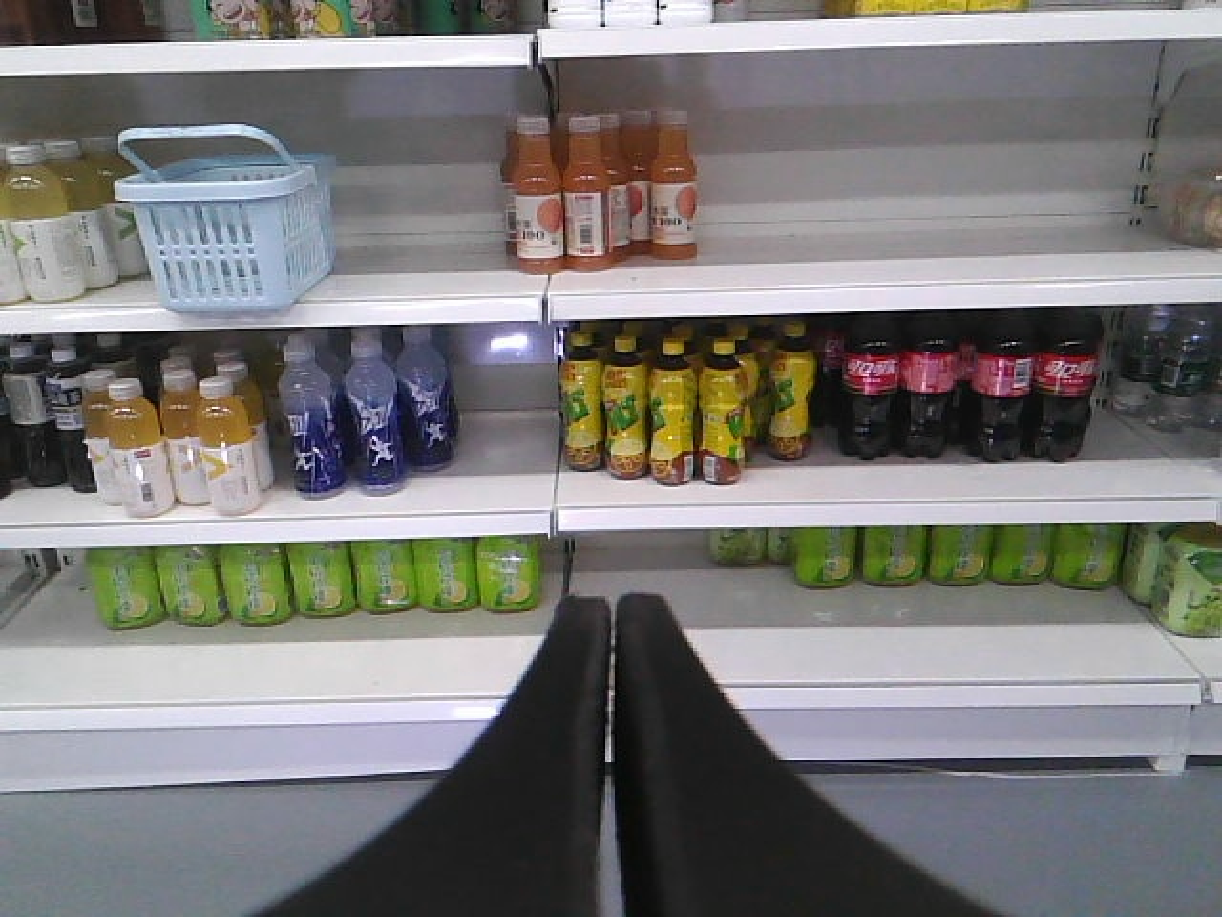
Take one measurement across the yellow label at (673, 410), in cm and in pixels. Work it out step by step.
Real size ≈ 12.3 cm
Edges: (673, 371), (673, 459)
Size in pixels = 459 - 371 = 88 px
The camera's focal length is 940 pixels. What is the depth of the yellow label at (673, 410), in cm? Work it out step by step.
Distance from the camera = focal length × real size / size in pixels = 940 × 12.3 / 88 = 131.4 cm
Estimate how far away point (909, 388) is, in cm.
134.7
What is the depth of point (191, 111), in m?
1.418
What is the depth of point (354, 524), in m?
1.275
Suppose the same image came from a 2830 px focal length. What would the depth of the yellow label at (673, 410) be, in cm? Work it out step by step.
Distance from the camera = focal length × real size / size in pixels = 2830 × 12.3 / 88 = 395.6 cm
